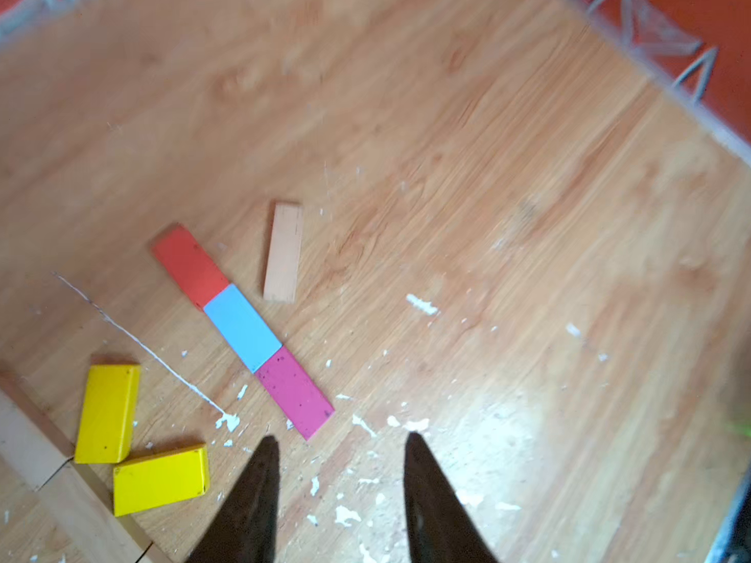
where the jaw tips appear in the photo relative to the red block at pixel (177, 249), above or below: below
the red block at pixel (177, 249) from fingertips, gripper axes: left: 5.1 inches, down: 1.1 inches, forward: 7.1 inches
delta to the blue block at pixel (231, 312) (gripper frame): left: 3.3 inches, down: 2.6 inches, forward: 6.0 inches
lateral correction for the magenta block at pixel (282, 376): left
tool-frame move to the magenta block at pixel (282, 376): left: 1.7 inches, down: 4.0 inches, forward: 5.0 inches
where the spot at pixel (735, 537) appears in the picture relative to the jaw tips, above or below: below
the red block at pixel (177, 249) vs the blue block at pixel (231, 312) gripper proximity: the blue block
